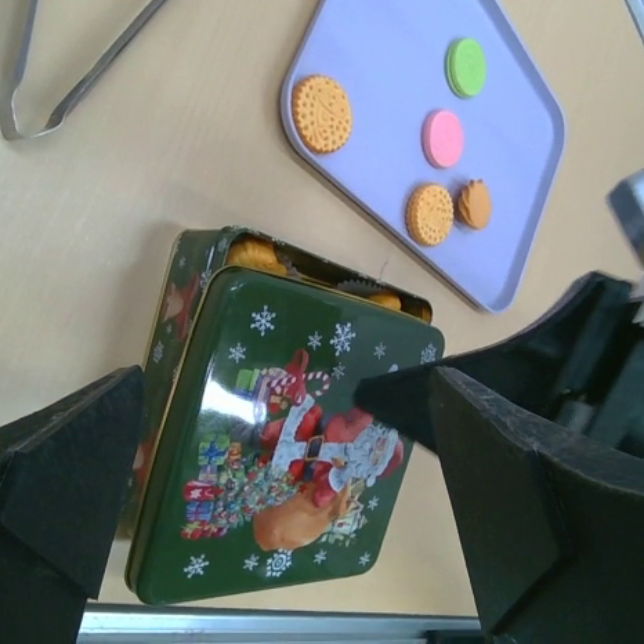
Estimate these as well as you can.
**Looking at the image, is the tray seen at (379,36) situated on the gripper's left or right? Answer in JSON.**
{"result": "right"}

**Straight-line distance, gripper fingertips to the lid seen at (274,484)? Use millimeters. Answer in JSON.**
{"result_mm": 149}

**How far away along the pointing direction is the tray seen at (379,36) from the gripper fingertips? Use millimeters. Answer in JSON.**
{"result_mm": 304}

